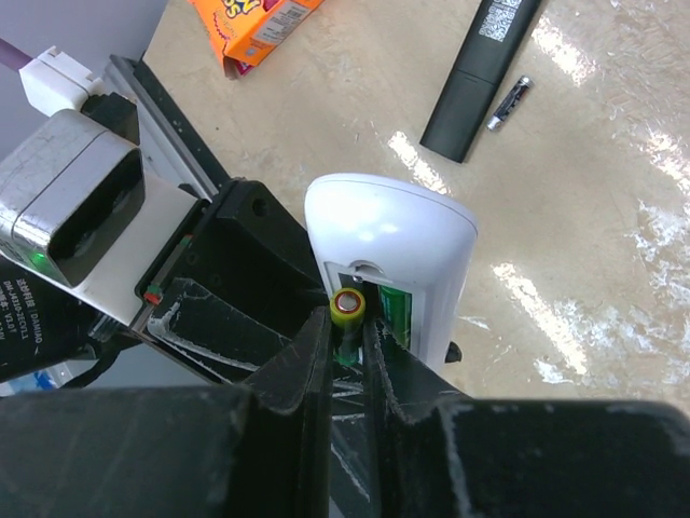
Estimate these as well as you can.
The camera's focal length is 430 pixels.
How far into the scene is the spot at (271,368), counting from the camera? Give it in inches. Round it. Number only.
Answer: 4
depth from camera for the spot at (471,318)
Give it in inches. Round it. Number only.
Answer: 14
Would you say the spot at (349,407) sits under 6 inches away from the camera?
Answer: Nope
